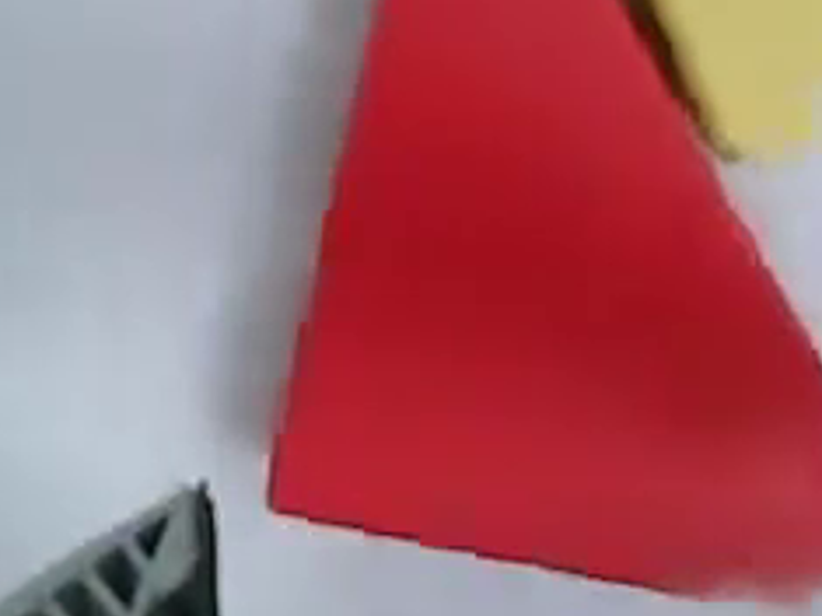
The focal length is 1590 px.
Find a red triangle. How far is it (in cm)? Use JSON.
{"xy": [638, 467], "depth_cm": 12.4}
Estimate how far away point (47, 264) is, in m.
0.135
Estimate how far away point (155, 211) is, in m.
0.132
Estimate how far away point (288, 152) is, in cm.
12.9
